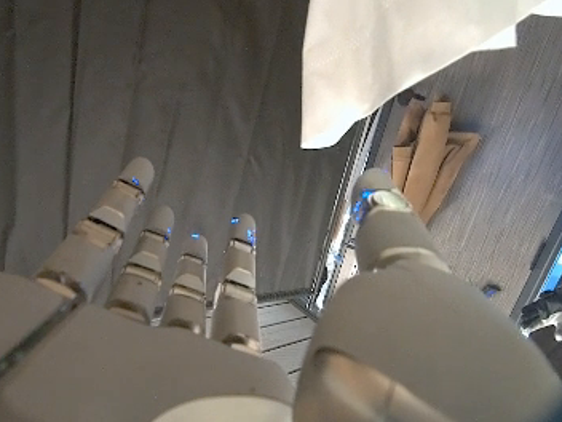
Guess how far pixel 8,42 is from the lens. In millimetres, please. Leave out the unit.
506
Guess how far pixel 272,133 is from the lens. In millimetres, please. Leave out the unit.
887
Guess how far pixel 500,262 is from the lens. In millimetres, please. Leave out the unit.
1992
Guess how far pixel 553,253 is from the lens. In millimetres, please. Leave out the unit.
1875
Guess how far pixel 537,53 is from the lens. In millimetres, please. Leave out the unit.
1803
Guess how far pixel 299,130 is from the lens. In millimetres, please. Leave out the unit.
941
